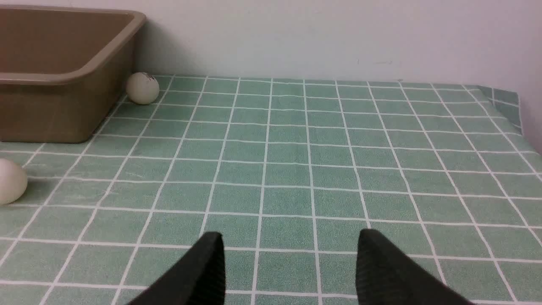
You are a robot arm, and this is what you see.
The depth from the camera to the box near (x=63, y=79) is 0.34m.
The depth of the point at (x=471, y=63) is 0.57m.
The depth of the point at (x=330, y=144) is 0.44m.
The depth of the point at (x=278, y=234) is 0.32m.
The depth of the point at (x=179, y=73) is 0.58m.
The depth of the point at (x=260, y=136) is 0.45m.
